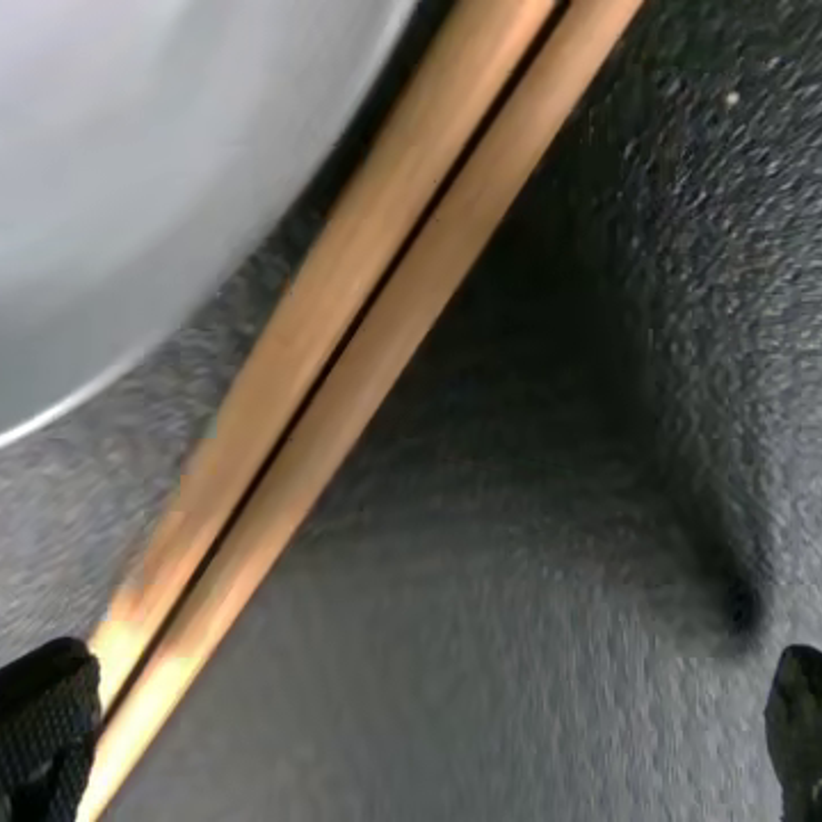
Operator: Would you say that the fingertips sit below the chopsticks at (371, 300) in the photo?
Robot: yes
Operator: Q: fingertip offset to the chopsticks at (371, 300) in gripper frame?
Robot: 0.7 cm left / 4.7 cm up / 1.1 cm forward
